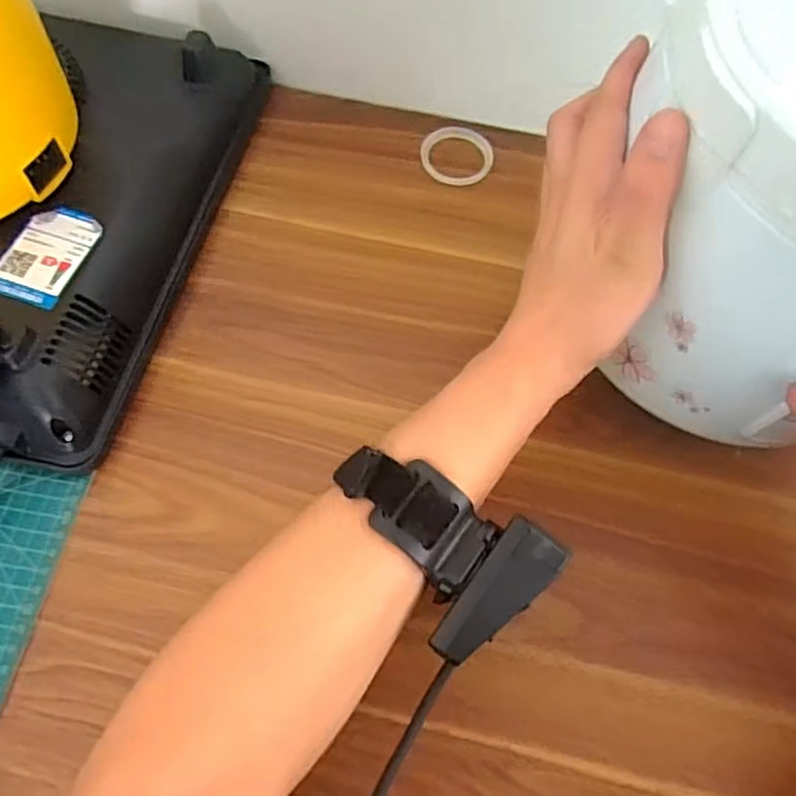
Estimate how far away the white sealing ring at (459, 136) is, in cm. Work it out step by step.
Opposite edges: (419, 156), (494, 156)
Real size ≈ 5.7 cm
Apparent size = 494 − 419 = 75 px
Focal length ≈ 650 px
Distance from the camera = focal length × real size / apparent size = 650 × 5.7 / 75 = 49.4 cm
